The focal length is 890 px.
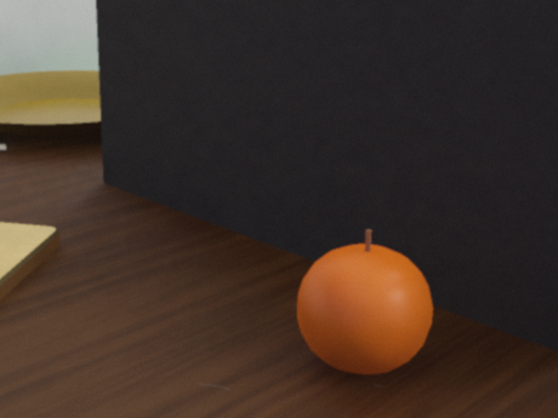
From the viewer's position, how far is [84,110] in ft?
2.900

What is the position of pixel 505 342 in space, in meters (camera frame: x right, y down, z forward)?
(0.112, 0.066, 0.450)

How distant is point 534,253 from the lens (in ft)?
1.439

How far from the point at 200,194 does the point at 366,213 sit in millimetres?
141

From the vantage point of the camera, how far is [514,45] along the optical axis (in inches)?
16.55

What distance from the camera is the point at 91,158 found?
0.741 m

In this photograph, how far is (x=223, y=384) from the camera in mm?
403

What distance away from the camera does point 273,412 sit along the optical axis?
383 millimetres

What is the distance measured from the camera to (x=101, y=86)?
2.137 feet

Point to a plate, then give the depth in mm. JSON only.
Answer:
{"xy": [28, 103], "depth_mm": 910}

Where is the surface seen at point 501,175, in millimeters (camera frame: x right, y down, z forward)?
(109, -17, 441)

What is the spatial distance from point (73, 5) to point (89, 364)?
73.5 cm

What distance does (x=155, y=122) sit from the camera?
0.617 meters
